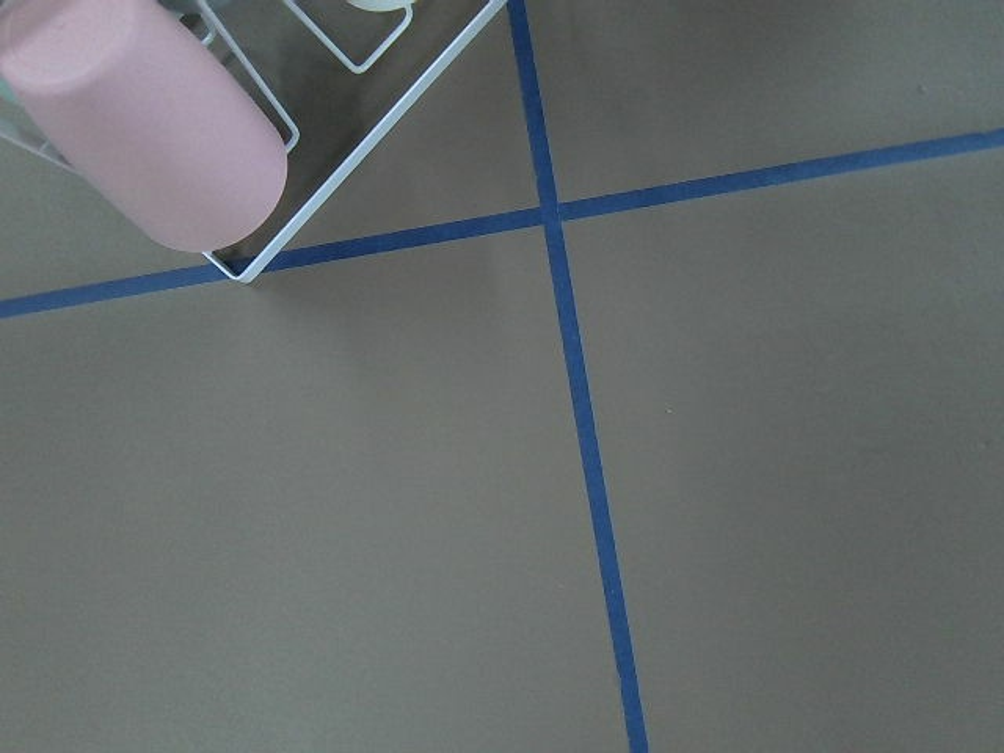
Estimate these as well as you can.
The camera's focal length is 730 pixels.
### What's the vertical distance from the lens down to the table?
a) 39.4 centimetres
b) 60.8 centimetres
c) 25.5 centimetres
a

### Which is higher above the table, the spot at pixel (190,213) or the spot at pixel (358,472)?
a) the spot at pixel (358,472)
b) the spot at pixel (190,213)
b

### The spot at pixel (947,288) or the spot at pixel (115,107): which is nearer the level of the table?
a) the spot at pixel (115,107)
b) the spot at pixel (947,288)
b

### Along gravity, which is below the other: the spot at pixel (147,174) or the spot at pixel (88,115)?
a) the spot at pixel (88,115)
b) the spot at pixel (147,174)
b

